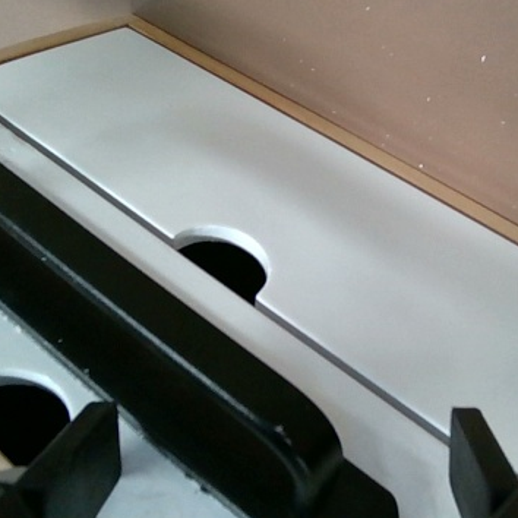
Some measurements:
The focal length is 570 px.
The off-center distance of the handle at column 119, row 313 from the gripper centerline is 46 mm to the left.
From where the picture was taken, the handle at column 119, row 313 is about 153 mm away.
